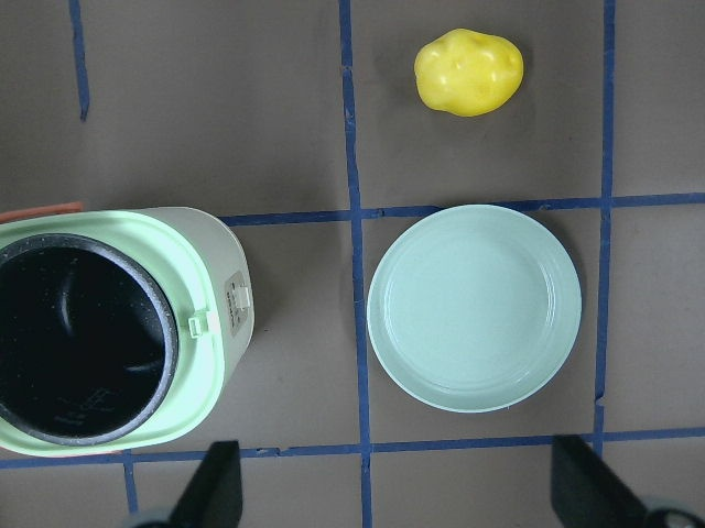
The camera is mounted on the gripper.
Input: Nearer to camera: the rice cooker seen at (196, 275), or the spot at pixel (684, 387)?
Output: Going with the rice cooker seen at (196, 275).
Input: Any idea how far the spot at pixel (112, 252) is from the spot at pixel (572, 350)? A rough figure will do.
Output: I get 43 centimeters.
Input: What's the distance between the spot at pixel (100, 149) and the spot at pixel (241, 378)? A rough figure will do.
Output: Roughly 26 centimeters in a straight line.
